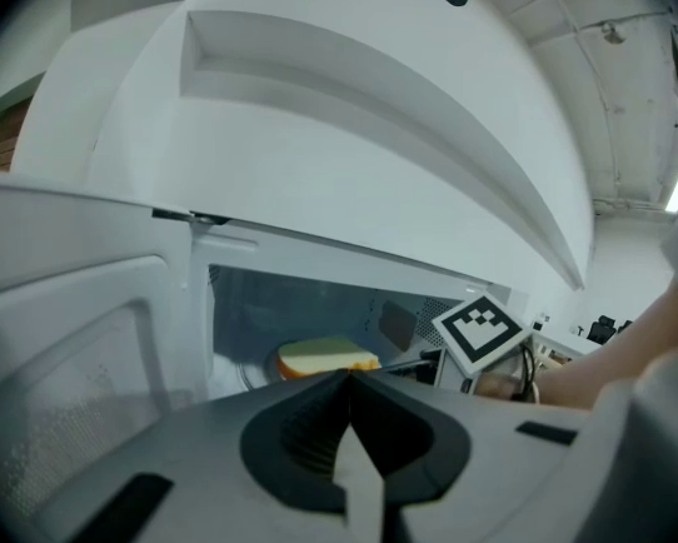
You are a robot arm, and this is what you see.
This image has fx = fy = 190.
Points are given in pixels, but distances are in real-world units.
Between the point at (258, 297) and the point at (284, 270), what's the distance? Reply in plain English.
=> 27.0 centimetres
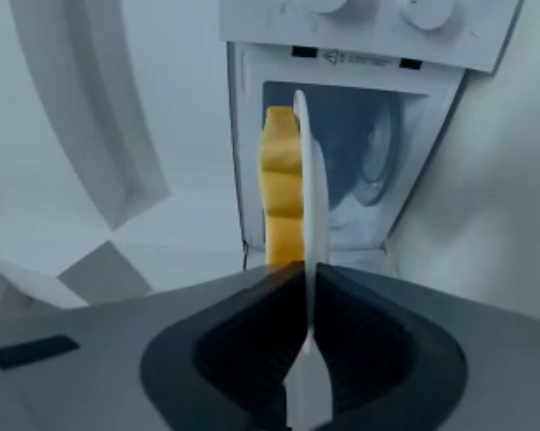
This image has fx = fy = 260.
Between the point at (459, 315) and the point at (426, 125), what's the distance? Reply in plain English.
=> 25.7 centimetres
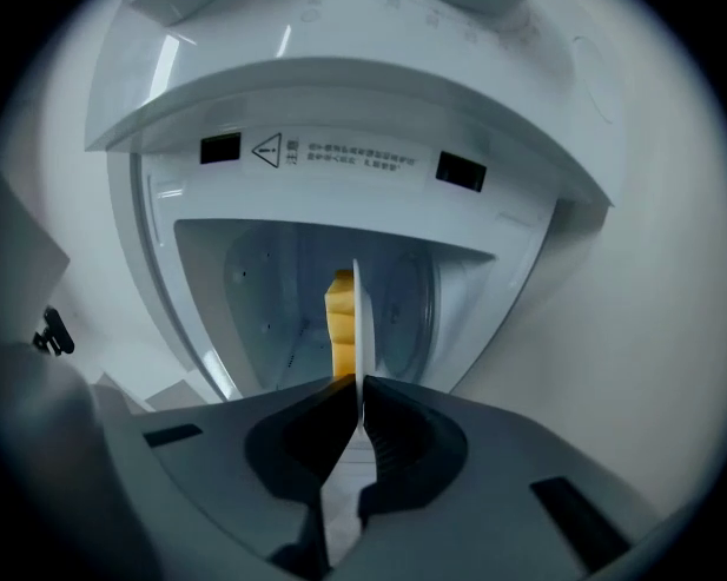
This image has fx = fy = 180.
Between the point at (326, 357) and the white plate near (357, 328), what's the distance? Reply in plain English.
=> 27.7 centimetres
